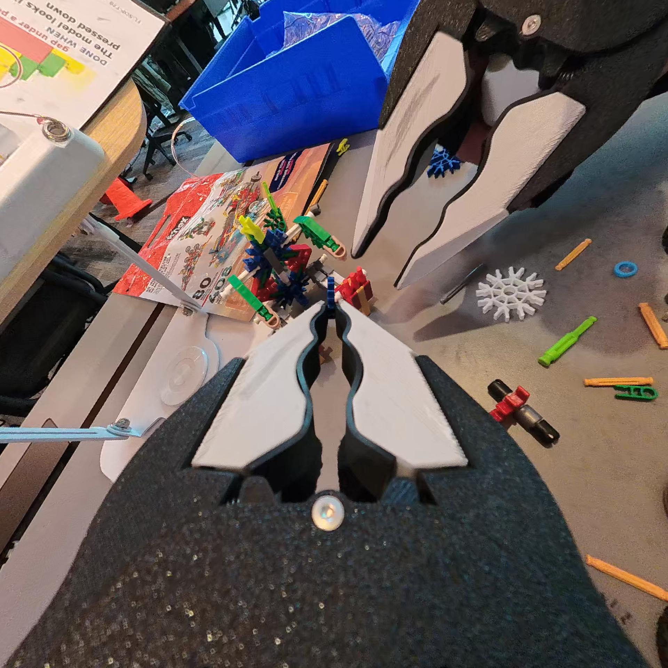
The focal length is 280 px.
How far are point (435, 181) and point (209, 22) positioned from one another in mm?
2270

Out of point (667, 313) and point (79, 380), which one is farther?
point (79, 380)

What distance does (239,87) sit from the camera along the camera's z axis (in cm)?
33.5

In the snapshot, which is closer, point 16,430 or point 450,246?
point 450,246

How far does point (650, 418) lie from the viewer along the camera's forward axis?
13.3 cm

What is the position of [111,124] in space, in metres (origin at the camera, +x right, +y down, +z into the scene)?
(-0.138, -0.130, 0.174)

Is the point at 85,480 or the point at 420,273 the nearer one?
the point at 420,273

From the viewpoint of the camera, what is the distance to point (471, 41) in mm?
122

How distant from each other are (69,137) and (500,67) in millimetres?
216

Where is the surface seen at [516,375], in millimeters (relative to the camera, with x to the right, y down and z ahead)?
(107, 24, 164)

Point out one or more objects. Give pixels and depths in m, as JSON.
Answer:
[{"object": "blue bin", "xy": [289, 97], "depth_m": 0.329}, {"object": "white snowflake connector", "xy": [510, 293], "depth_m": 0.186}, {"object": "many-coloured construction-toy model", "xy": [281, 263], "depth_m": 0.215}, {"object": "green rod", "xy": [567, 341], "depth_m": 0.156}, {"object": "red toy package", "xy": [216, 231], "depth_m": 0.386}, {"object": "red block", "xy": [356, 285], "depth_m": 0.193}]

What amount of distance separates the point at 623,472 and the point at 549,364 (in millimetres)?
56

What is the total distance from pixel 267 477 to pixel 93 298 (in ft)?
4.463

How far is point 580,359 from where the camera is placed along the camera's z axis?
15.4 cm

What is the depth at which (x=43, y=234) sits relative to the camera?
15.3 centimetres

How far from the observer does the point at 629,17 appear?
9.3 centimetres

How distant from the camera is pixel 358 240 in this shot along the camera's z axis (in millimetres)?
164

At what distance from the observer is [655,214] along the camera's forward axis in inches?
6.60
